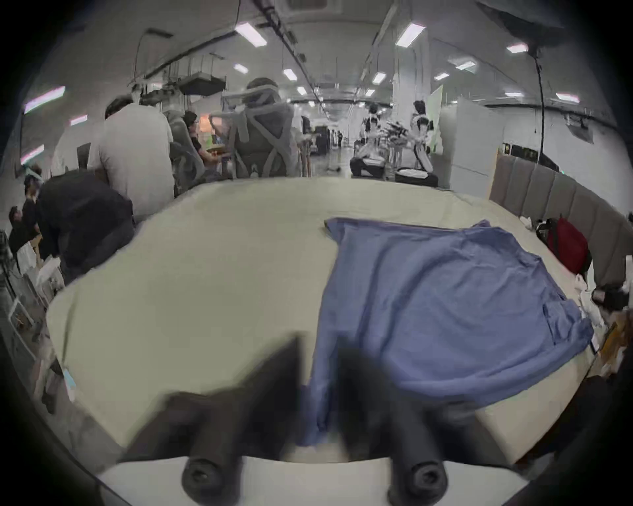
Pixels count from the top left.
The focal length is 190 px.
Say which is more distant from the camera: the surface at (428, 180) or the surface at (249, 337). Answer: surface at (428, 180)
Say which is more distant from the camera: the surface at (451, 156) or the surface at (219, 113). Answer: surface at (451, 156)
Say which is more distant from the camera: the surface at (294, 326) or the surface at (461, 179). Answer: surface at (461, 179)
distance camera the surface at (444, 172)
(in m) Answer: 2.61
